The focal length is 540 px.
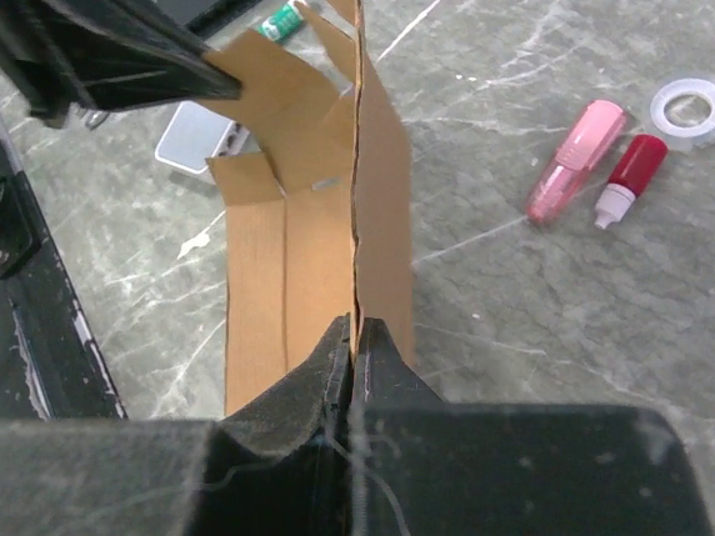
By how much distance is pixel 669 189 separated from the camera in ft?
1.002

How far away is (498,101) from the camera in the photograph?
0.372m

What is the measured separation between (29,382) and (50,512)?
53.2 centimetres

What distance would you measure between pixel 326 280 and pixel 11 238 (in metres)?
0.387

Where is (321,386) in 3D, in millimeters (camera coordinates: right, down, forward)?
(-6, 20, 94)

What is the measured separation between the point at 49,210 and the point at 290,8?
1.034ft

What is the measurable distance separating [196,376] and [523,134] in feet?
0.957

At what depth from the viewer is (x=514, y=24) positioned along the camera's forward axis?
15.19 inches

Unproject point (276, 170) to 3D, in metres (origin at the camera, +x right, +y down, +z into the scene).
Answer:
(-0.054, -0.066, 0.371)

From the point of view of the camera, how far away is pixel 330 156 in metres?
0.349

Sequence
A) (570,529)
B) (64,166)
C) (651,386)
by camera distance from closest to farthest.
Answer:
1. (570,529)
2. (651,386)
3. (64,166)

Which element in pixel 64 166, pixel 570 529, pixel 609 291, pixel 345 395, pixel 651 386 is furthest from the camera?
pixel 64 166

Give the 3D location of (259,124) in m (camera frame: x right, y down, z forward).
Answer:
(-0.061, -0.090, 0.341)

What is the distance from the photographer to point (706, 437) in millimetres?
262

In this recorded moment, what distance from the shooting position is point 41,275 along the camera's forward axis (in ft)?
1.727

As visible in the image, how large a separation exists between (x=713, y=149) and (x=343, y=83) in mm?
268

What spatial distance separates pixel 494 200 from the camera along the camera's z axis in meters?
0.351

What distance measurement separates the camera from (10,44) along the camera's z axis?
247mm

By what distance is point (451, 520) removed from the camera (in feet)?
0.098

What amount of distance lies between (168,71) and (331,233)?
0.434 feet

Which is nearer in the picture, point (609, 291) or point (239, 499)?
point (239, 499)

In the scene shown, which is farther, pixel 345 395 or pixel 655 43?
pixel 655 43

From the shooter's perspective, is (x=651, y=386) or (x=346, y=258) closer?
(x=651, y=386)
